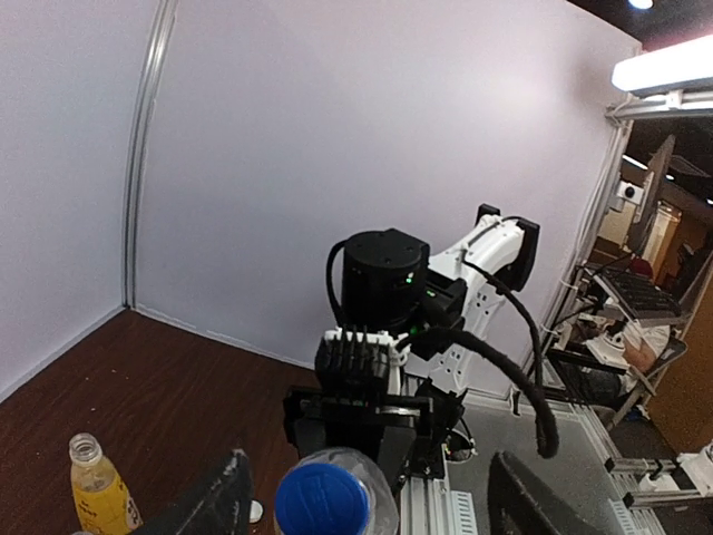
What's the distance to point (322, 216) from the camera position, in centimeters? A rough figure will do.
76

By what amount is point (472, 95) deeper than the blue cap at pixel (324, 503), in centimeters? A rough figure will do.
56

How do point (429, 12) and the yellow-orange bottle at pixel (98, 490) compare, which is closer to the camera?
yellow-orange bottle at pixel (98, 490)

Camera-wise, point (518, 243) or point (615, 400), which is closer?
point (518, 243)

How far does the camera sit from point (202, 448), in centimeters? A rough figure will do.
52

